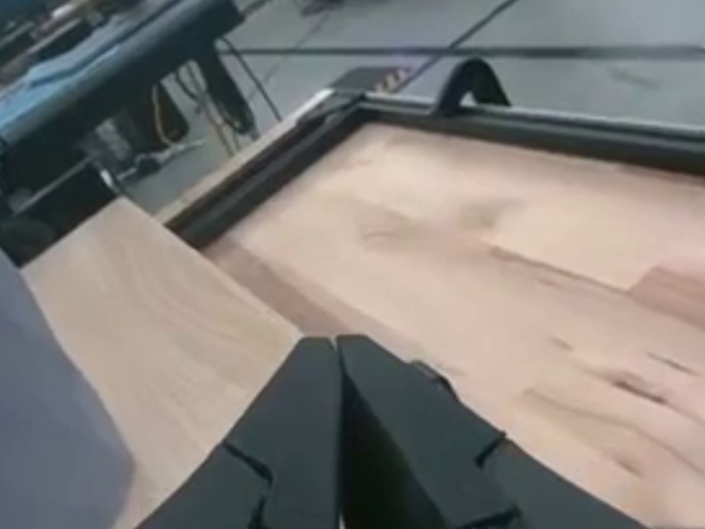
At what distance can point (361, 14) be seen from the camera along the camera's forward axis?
4.581m

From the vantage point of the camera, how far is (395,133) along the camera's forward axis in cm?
79.1

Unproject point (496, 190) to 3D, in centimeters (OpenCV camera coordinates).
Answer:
(10.0, -5.3, 61.6)

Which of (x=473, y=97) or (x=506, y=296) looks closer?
(x=506, y=296)

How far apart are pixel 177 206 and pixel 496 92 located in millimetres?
365

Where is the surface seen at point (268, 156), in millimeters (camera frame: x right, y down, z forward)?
(-89, -111, 862)

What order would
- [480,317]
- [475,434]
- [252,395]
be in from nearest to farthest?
[475,434] → [252,395] → [480,317]

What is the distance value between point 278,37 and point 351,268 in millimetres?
4590

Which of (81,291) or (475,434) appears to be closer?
(475,434)

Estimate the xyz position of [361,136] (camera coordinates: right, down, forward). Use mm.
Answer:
(6, -126, 829)

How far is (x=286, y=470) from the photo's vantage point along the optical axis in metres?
0.070

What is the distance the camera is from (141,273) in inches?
16.18

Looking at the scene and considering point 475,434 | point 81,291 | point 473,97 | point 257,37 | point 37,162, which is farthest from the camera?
point 257,37

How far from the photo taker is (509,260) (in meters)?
0.538

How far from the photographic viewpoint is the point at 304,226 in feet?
2.364

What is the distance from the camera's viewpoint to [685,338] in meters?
0.419

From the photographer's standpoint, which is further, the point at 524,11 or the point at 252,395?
the point at 524,11

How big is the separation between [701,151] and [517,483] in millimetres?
480

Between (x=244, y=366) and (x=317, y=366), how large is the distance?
20.3 cm

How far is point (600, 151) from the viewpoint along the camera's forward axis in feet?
1.912

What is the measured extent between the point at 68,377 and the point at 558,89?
2.702 meters

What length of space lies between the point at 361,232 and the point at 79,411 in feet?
1.408

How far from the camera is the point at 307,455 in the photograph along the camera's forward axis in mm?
73
